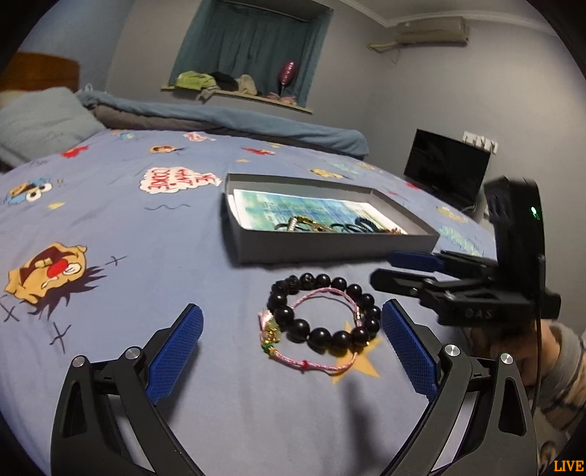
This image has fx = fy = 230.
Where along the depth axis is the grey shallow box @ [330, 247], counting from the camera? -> 22.3 centimeters
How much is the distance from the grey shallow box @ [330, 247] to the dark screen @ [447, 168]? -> 165.3 centimeters
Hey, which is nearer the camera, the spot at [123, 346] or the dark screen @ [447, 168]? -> The spot at [123, 346]
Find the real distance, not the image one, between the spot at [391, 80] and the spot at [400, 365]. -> 279.6 centimeters
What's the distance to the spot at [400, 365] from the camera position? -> 13.2 centimeters
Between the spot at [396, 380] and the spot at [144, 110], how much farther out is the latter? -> 67.5 centimeters
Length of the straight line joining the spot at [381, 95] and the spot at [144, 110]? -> 241.6 centimeters
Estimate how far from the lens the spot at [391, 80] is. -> 188.9 centimeters
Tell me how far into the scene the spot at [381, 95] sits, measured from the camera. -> 207.5 centimeters
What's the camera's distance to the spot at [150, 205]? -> 25.0 centimeters
